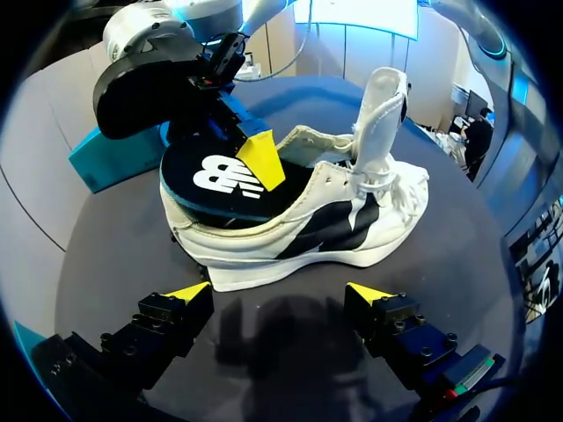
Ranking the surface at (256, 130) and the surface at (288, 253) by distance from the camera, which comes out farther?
Probably the surface at (288, 253).
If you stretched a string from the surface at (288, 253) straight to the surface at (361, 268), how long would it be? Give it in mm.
They're about 94 mm apart.
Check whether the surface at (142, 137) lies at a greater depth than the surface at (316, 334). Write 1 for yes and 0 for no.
1
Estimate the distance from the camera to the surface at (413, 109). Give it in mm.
1693 mm.
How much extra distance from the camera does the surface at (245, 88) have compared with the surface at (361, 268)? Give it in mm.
The surface at (245, 88) is farther by 448 mm.
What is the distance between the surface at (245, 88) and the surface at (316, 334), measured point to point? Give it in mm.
Around 815 mm.
